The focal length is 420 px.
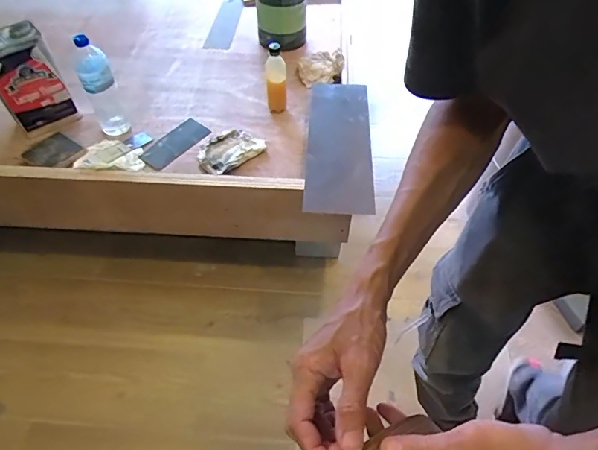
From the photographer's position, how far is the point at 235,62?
1332 millimetres

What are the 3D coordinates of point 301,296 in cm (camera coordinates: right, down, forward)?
(0.8, 21.0, 123.7)

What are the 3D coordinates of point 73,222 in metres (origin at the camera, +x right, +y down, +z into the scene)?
(-0.577, -0.007, 1.066)

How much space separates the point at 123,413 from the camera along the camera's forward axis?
1044mm

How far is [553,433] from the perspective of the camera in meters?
0.297

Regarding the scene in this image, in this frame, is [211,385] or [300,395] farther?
[211,385]

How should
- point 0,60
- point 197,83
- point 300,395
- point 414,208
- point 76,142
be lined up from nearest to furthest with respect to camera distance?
point 300,395 < point 414,208 < point 0,60 < point 76,142 < point 197,83

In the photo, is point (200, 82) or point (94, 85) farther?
point (200, 82)

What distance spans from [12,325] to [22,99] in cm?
63.0

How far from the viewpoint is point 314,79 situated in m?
1.272

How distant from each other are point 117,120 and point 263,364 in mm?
760

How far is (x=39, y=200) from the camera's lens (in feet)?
3.300

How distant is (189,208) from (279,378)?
0.509 meters

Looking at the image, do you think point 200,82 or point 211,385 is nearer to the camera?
point 211,385

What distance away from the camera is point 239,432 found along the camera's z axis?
1035 millimetres

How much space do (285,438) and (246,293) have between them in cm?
40.9

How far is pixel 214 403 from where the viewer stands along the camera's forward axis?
1071mm

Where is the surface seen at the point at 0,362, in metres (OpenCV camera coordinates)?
(-0.789, 0.363, 1.103)

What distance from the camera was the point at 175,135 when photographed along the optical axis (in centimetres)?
111.2

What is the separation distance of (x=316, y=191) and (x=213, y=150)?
293mm

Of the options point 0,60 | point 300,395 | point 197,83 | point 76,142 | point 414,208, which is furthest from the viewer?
point 197,83

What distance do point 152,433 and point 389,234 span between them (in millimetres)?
922

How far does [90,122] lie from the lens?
109.1cm
